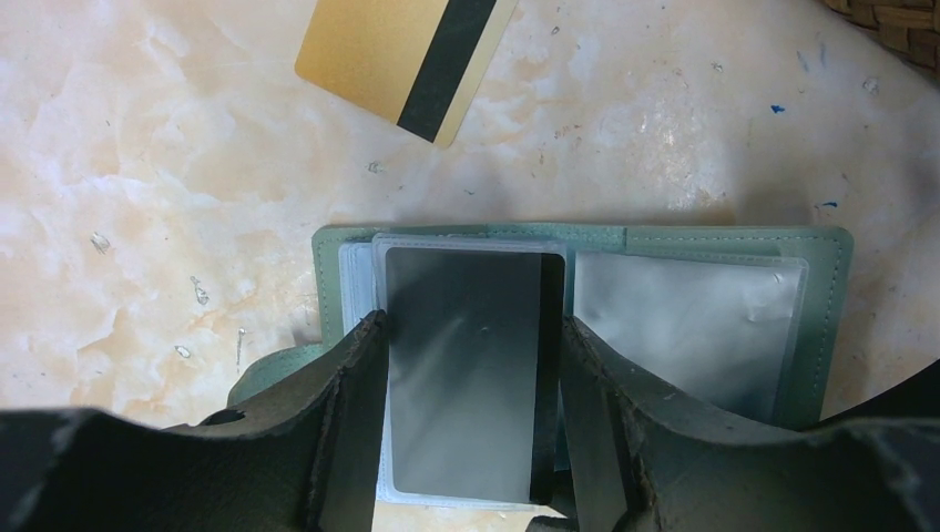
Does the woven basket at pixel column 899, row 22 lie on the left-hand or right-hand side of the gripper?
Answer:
right
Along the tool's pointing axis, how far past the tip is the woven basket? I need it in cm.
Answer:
4.3
